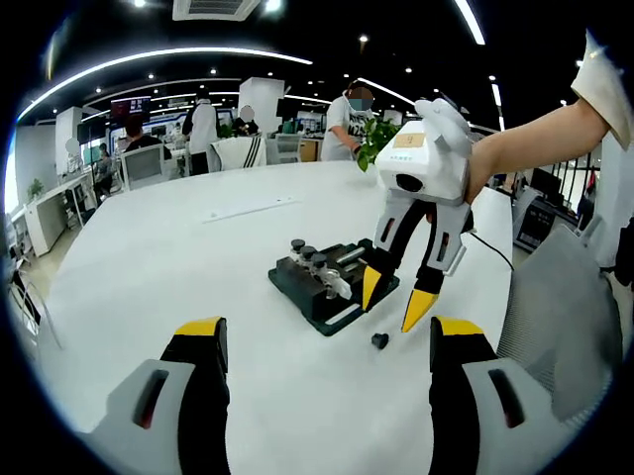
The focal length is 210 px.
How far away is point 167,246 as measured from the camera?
1.112 feet

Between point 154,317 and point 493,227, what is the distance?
90.7cm

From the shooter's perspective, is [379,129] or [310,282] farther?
[379,129]

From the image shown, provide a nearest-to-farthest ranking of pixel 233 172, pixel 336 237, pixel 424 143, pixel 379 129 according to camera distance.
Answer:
pixel 424 143
pixel 336 237
pixel 379 129
pixel 233 172

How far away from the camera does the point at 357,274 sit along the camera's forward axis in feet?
0.911

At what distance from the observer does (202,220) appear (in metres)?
0.456

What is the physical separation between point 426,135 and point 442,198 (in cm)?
5.8

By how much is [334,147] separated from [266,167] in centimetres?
71.5

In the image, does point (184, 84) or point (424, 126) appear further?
point (184, 84)

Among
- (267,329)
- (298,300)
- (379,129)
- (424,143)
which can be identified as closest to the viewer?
(424,143)

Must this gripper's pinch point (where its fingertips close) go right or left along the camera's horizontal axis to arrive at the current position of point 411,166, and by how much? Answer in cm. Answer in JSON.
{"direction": "right", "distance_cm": 5.8}

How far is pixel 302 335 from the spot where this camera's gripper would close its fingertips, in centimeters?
11.6

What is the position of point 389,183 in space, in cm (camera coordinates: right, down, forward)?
(5.7, -4.2, 17.5)

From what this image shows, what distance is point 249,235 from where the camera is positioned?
412mm

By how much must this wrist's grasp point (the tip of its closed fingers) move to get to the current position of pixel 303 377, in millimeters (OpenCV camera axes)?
(-24, 82, 49)

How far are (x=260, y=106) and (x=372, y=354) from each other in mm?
5079

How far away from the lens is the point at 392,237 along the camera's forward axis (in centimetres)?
20.4

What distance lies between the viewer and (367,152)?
754mm

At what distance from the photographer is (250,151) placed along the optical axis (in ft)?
3.410

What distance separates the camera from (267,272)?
296 millimetres

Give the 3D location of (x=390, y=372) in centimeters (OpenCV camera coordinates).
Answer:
(6.7, 14.4, 17.0)

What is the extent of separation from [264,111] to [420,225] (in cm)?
478.9

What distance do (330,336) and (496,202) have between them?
1298mm

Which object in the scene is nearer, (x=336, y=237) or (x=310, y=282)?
(x=310, y=282)

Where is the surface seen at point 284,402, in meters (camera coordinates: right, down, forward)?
(-0.035, 0.153, 0.138)

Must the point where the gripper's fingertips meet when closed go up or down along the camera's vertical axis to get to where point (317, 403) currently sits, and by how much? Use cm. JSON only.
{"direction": "down", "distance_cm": 9.5}

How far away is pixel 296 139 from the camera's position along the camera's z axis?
2810mm
